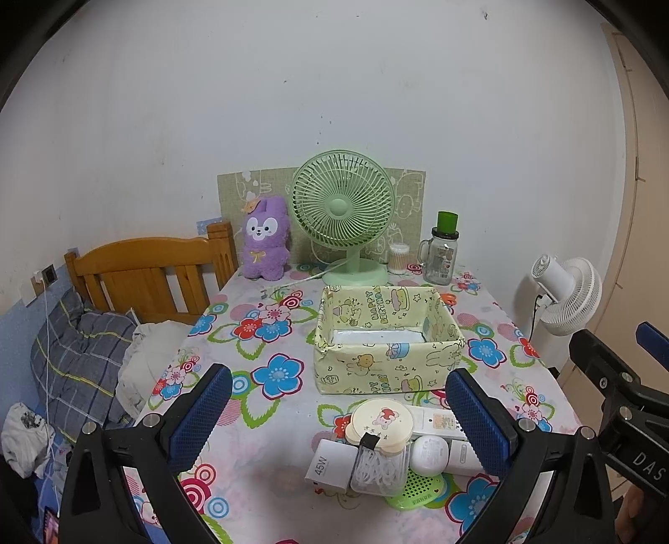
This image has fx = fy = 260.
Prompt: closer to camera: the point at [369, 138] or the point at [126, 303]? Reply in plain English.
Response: Looks like the point at [369, 138].

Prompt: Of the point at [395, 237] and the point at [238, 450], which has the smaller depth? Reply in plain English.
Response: Going with the point at [238, 450].

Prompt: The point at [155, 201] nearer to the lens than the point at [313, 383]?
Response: No.

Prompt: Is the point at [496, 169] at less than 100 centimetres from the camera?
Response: Yes.

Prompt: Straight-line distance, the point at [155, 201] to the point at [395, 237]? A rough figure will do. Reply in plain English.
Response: About 79 centimetres apart.

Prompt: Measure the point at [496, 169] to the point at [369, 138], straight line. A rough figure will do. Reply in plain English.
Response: approx 41 centimetres

